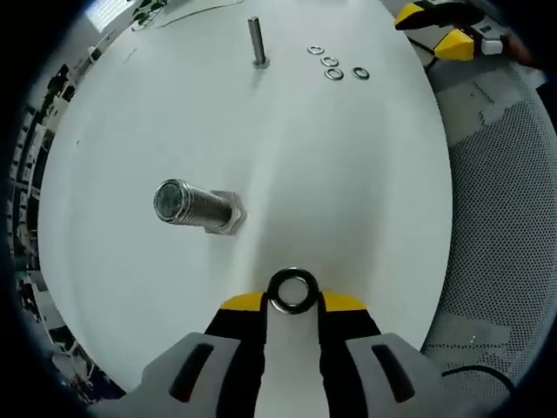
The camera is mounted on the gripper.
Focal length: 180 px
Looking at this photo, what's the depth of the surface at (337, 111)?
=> About 13.8 centimetres
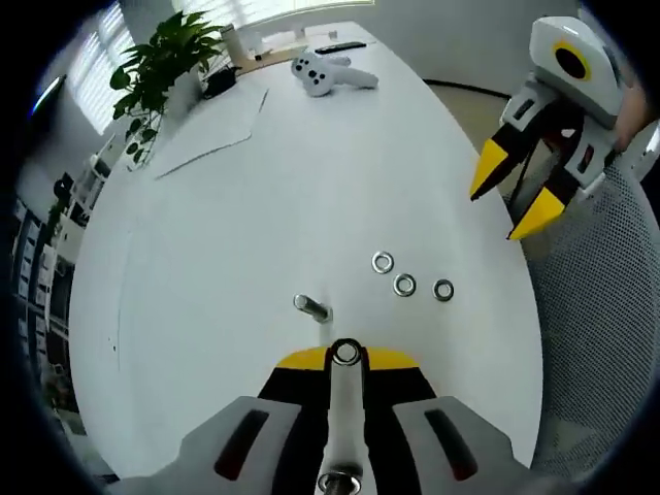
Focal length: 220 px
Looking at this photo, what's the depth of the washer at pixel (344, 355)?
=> About 12.6 centimetres
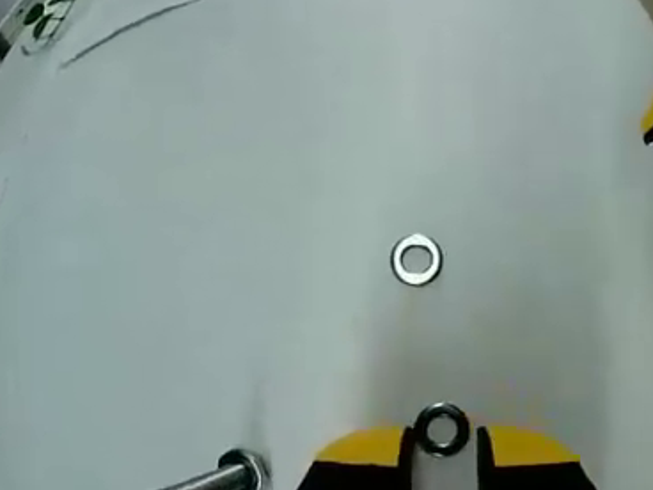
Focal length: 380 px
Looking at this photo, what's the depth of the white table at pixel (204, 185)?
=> About 18.5 centimetres
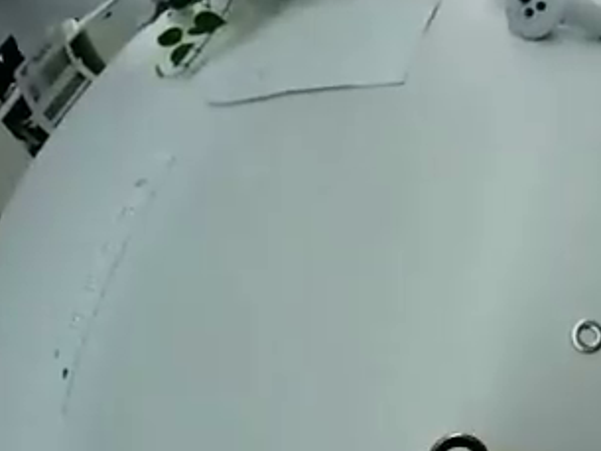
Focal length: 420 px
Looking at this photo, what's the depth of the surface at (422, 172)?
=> About 30.2 centimetres
